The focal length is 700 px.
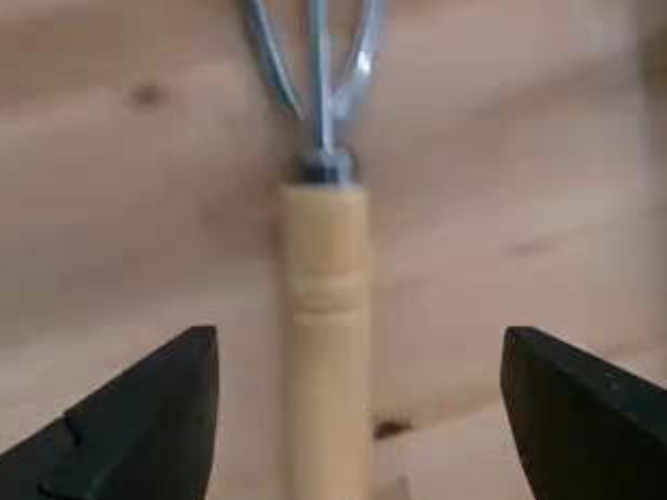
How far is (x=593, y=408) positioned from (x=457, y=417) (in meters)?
0.092

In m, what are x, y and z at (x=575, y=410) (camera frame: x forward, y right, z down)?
(0.084, 0.029, 0.019)

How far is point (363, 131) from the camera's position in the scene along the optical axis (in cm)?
14.8

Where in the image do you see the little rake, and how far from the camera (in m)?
(320, 168), 0.142 m

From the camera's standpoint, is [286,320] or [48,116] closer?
[48,116]

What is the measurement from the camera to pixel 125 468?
0.064 meters

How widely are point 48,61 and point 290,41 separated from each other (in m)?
0.048

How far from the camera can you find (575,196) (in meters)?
0.167

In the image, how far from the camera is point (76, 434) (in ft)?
0.225

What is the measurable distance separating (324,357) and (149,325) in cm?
3.8

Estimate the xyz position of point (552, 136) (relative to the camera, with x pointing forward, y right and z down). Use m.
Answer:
(0.162, 0.050, -0.026)

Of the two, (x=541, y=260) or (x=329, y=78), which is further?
(x=541, y=260)

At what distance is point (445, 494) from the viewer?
17.4 centimetres

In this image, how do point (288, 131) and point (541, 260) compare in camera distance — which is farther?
point (541, 260)

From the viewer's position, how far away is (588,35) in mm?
160

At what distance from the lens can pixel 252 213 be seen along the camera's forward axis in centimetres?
14.6

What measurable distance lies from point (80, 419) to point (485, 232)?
0.364ft

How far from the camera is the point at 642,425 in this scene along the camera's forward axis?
7.3 cm
